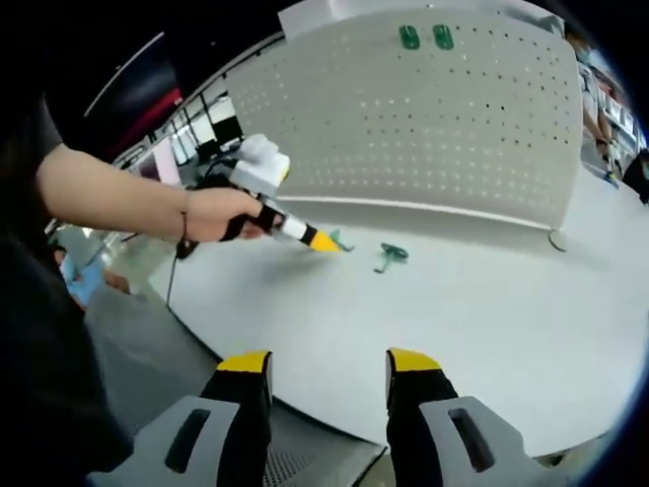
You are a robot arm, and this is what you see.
Q: whats closer to the camera the surface at column 169, row 139 or the surface at column 190, row 127
A: The surface at column 169, row 139.
Q: For this image, determine the depth of the surface at column 311, row 331. In inches, please.
A: 9.8 inches.
Q: Camera distance of the surface at column 489, row 148? In inches, please.
A: 9.4 inches.
Q: What is the distance between the camera and the surface at column 253, row 226? In inches, please.
A: 11.8 inches.
Q: Depth reading at the surface at column 481, row 309? In inches, please.
A: 8.0 inches.
